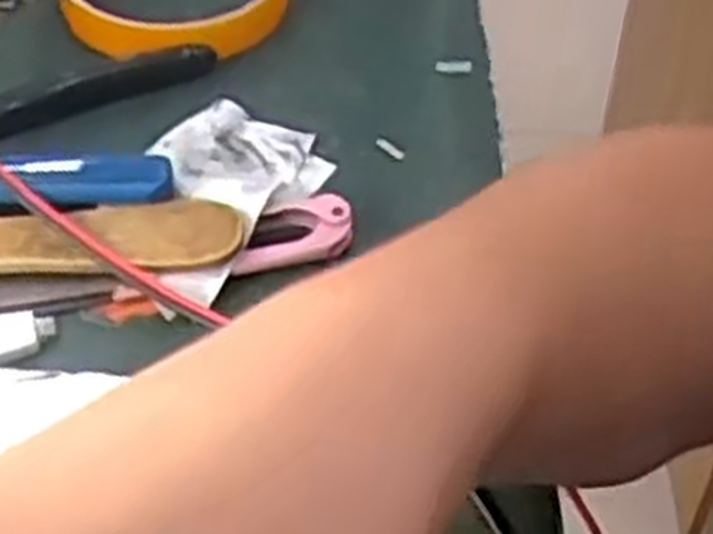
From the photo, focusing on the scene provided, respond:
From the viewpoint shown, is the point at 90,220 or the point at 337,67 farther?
the point at 337,67

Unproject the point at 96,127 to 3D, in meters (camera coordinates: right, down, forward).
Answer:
(-0.084, -0.045, 0.378)

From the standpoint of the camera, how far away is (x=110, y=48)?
1.293ft

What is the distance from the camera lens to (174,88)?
0.383 meters

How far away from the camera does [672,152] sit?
0.305m

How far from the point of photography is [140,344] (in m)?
0.322

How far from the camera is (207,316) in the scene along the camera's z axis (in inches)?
12.52

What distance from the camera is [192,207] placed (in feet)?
1.093

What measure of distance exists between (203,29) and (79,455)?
0.265 metres

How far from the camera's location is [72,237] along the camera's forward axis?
32.1 centimetres

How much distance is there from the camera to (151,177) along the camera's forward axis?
32.7 centimetres

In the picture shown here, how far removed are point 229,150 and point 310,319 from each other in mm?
194

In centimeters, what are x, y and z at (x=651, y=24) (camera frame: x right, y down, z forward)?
(30.3, -25.0, 122.1)

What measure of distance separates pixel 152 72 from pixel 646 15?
3.022 ft

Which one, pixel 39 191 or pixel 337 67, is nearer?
pixel 39 191

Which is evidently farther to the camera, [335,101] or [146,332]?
[335,101]

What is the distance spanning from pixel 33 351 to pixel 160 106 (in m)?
0.103

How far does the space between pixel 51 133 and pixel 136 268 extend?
8.1cm

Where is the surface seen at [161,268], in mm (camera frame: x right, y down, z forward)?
(-53, 0, 321)

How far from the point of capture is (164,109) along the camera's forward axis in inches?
14.97

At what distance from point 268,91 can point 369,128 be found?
36mm
